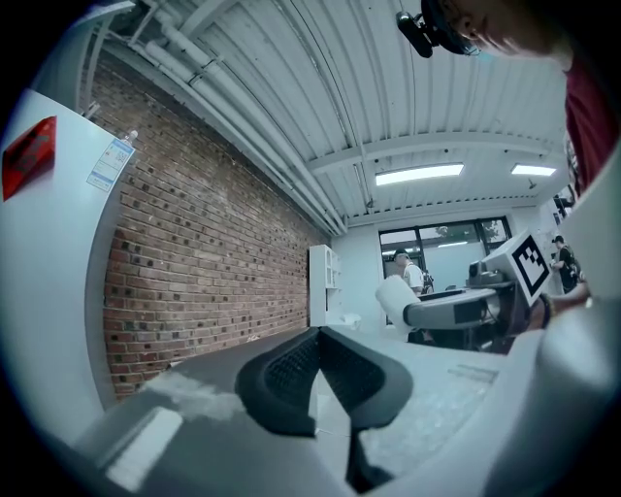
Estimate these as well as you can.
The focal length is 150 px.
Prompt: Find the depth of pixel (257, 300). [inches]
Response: 49.4

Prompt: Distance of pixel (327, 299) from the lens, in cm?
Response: 255.4

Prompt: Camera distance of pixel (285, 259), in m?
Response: 1.748

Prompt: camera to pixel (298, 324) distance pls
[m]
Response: 1.778

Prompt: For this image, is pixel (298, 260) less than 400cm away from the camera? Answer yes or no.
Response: Yes.

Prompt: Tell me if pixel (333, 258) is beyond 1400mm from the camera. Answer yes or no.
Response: Yes.

